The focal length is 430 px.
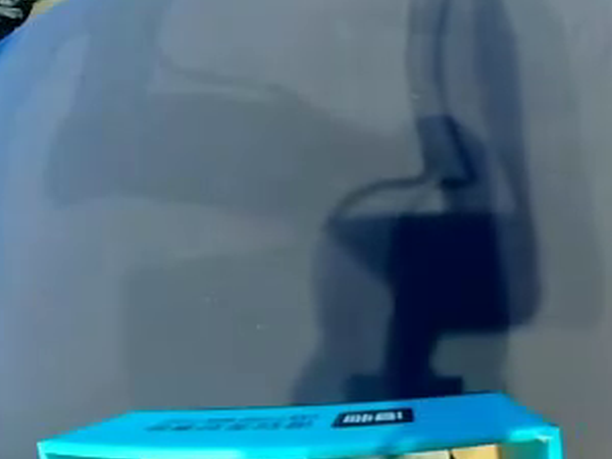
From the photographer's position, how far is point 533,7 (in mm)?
414

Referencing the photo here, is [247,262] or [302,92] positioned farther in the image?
[302,92]

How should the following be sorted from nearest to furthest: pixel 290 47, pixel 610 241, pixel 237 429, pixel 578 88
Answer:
1. pixel 237 429
2. pixel 610 241
3. pixel 578 88
4. pixel 290 47

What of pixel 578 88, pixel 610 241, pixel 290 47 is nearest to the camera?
pixel 610 241

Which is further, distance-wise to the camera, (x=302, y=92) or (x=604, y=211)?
(x=302, y=92)

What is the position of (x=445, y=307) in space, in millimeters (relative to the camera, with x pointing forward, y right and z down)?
(354, 120, 66)

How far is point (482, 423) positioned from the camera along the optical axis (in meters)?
0.225

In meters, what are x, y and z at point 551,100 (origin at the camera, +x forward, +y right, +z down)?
(0.380, 0.239, -0.145)

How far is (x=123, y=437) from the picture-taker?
0.277 metres

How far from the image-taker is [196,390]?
384mm

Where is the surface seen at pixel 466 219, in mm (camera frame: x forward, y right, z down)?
(368, 142, -12)

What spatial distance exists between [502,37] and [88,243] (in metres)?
0.503

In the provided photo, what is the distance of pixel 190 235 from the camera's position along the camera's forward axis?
0.422 m

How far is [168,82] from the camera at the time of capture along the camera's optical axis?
0.478 m

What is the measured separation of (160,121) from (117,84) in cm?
10.9

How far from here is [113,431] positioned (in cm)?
30.0

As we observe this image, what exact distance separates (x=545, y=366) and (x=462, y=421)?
0.141 m

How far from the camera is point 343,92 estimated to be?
16.70 inches

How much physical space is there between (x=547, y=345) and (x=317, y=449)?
235 mm

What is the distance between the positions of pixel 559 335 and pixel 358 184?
23.1 centimetres

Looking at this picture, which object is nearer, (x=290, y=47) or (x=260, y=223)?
(x=260, y=223)

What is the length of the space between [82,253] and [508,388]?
1.535ft

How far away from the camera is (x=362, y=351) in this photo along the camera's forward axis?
35.9cm
